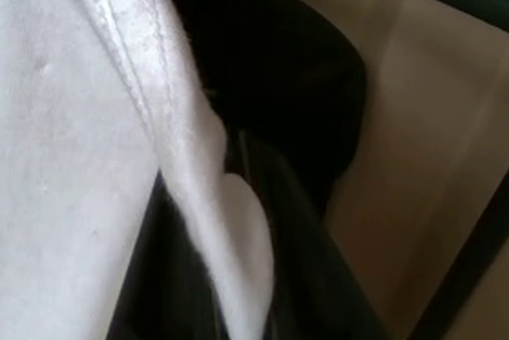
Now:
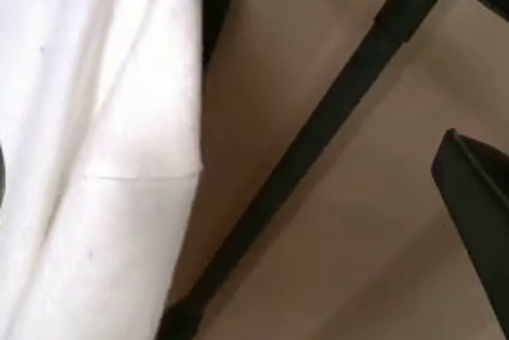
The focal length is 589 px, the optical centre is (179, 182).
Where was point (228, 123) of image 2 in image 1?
[378, 211]
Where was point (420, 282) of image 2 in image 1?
out of view
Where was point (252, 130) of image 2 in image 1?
[404, 216]
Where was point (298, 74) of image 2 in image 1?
[445, 156]
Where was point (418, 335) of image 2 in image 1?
out of view
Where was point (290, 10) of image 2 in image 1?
[428, 96]
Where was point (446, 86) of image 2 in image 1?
out of view
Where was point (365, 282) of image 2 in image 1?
out of view
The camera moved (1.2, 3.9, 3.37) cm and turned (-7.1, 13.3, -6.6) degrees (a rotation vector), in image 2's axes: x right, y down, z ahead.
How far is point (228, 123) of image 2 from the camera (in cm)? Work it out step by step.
In image 1: (378, 211)
Lens distortion: small
Without the rotation = (378, 211) rotated by (7.1, -13.3, 6.6) degrees = (234, 152)
Shift in y = 152 − 123 = 29 px
Pixels from centre = 152 − 182 = -30 px
Depth = (focal length × move down − pixels from centre × move ahead) / shift = (589 × 3.9 − (-30) × 3.37) / 29 = (2297.1 − (-101.1)) / 29 = 2398.2 / 29 = 82.7 cm
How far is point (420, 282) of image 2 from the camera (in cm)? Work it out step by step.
In image 1: out of view, so can't triangulate
Estimated depth ≈ 69.4 cm
